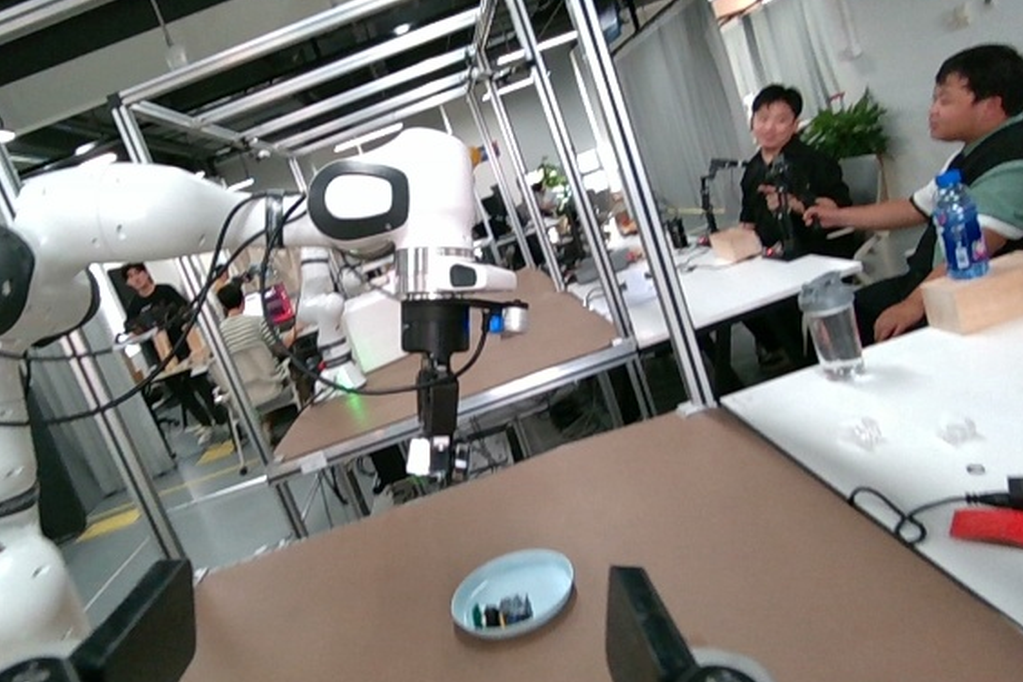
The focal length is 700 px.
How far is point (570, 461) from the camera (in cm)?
142.2
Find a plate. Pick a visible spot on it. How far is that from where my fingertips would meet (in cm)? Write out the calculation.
Where the fingertips would meet: at (406, 579), depth ~ 16.4 cm
Plate: at (539, 574), depth ~ 104.1 cm
Ahead = object depth - fingertip depth = 104.1 - 16.4 = 87.7 cm
Right of the fingertips ~ 14.0 cm
Down from the fingertips ~ 31.2 cm
Total distance = sqrt(ahead**2 + right**2 + down**2) = sqrt(87.7**2 + 14.0**2 + 31.2**2) = 94.1 cm
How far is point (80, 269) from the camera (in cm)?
69.6
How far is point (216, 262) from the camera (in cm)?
77.4
